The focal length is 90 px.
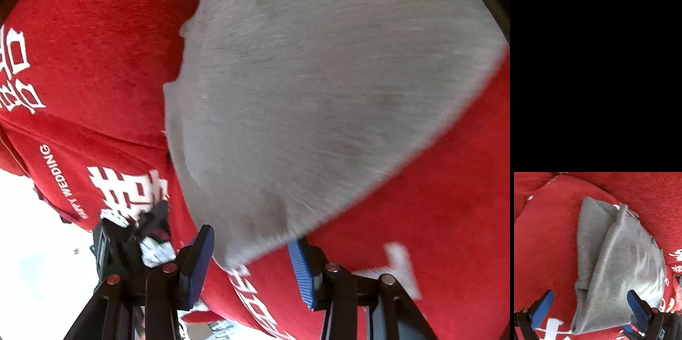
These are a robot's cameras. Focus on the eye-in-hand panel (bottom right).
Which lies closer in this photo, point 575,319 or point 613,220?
point 575,319

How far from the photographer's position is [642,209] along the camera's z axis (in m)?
0.217

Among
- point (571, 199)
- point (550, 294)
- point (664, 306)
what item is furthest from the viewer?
point (664, 306)

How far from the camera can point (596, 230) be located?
0.149 metres

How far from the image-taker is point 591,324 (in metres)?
0.115

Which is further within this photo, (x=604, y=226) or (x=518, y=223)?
(x=604, y=226)

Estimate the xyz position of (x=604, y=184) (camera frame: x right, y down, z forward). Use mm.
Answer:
(22, -186, 187)

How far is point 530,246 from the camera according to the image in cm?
10.5

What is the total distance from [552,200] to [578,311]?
0.628ft

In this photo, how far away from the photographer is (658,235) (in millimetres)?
298

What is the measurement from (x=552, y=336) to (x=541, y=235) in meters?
0.165

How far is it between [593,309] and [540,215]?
17.0cm

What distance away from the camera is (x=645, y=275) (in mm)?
196

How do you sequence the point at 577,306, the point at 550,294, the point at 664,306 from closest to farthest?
the point at 550,294
the point at 577,306
the point at 664,306

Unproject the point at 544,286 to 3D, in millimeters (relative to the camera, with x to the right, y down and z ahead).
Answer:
(-73, 42, 106)

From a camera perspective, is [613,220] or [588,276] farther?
[613,220]

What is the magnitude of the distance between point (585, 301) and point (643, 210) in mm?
267

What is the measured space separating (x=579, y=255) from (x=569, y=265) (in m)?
0.022

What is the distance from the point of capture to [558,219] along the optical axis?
131 mm

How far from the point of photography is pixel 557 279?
0.118 metres

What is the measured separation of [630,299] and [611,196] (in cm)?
24.6

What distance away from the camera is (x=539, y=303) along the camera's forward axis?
0.068 metres

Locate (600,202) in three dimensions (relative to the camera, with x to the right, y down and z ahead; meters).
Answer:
(0.008, -0.109, 0.165)
